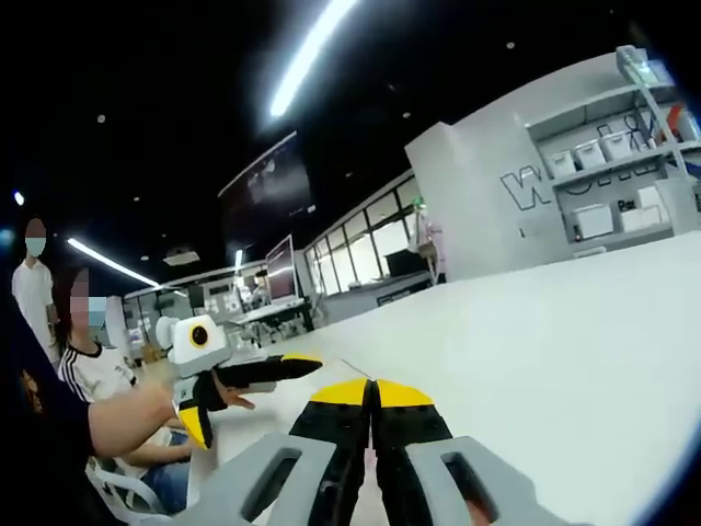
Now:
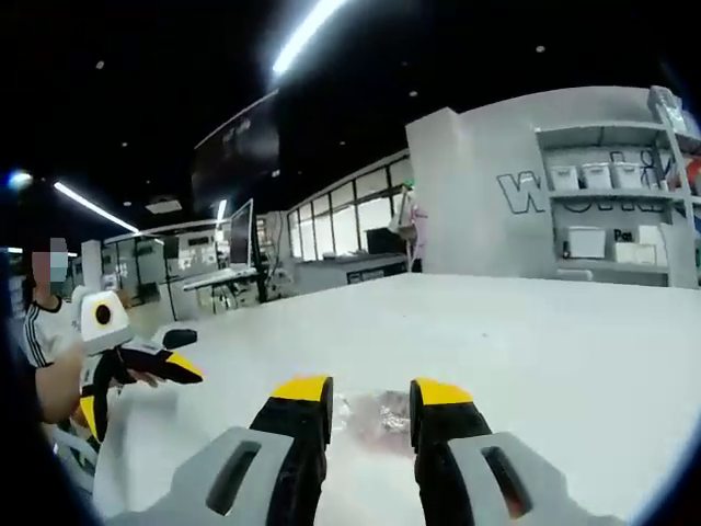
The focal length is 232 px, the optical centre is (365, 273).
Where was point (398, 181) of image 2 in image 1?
[407, 202]
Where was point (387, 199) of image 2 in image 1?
[400, 222]
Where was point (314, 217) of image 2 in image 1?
[332, 251]
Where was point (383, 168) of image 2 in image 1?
[391, 192]
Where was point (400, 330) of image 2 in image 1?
[453, 323]
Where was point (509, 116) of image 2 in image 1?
[498, 117]
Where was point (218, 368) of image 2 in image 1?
[301, 382]
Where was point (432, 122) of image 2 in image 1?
[428, 138]
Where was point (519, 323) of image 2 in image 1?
[550, 297]
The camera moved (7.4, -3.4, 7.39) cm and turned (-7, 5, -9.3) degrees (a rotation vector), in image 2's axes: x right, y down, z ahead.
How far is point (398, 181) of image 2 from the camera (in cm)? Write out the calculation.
Same point in image 1: (407, 202)
Lens distortion: small
With the camera's turn undone = (407, 202) rotated by (7, -5, 9.3) degrees = (401, 178)
Parallax in x = 401 - 398 = 3 px, too small to triangulate
Depth by eye ≈ 372.8 cm
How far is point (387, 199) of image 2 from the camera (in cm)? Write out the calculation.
Same point in image 1: (400, 222)
Lens distortion: small
With the camera's turn undone = (400, 222) rotated by (7, -5, 9.3) degrees = (391, 197)
Parallax in x = 391 - 387 = 4 px, too small to triangulate
Depth by eye ≈ 395.9 cm
